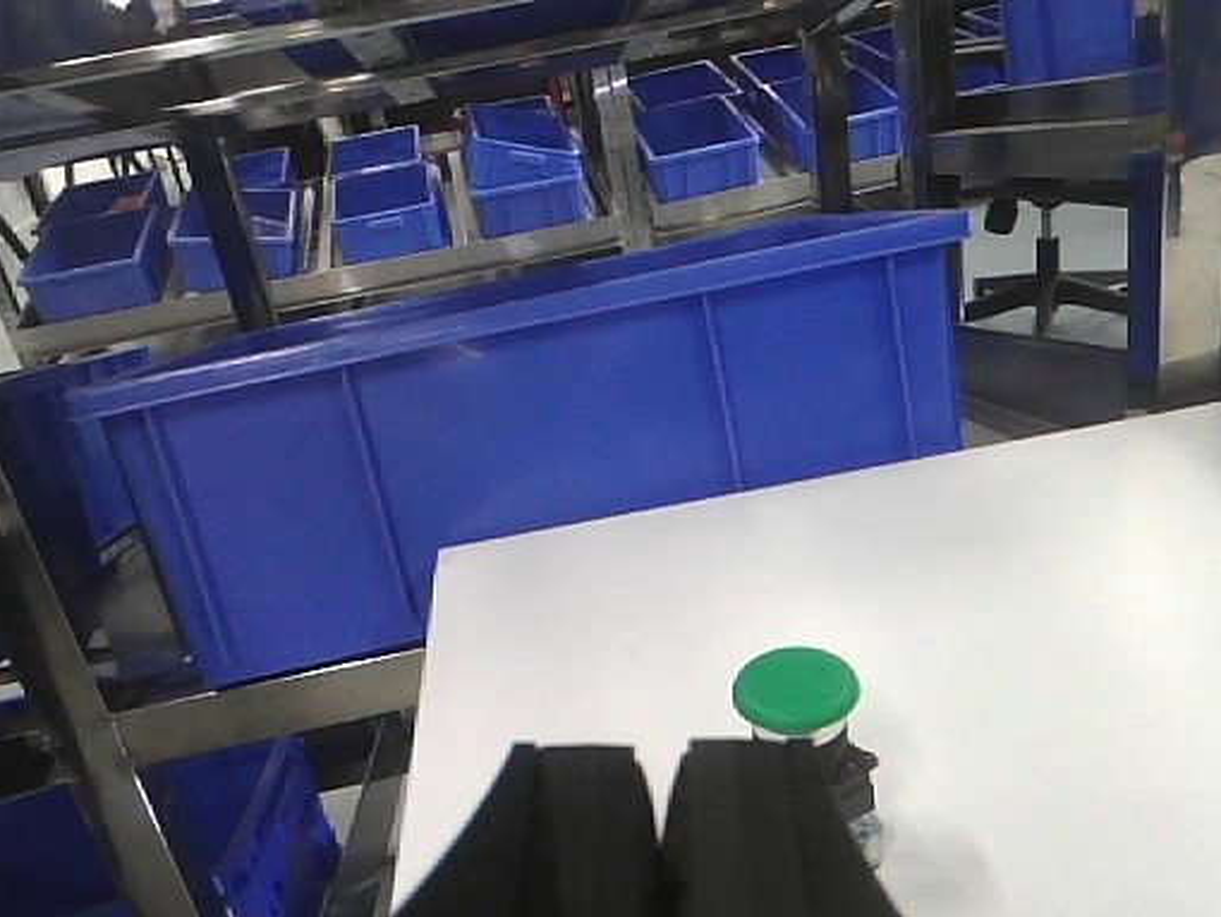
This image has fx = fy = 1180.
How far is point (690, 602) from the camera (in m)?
0.535
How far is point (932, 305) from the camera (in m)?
0.642
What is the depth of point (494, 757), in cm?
45.1
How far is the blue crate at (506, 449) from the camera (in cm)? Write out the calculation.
Real size ≈ 44.0 cm
Endpoints: (145, 530), (951, 351)
Size in pixels = sqrt((951 - 145)^2 + (530 - 351)^2) = 826 px
Distance from the camera = focal length * real size / size in pixels = 1180 * 44.0 / 826 = 62.9 cm
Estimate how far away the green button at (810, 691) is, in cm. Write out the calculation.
Real size ≈ 3.6 cm
Endpoints: (733, 691), (858, 691)
Size in pixels = 858 - 733 = 125 px
Distance from the camera = focal length * real size / size in pixels = 1180 * 3.6 / 125 = 34.0 cm
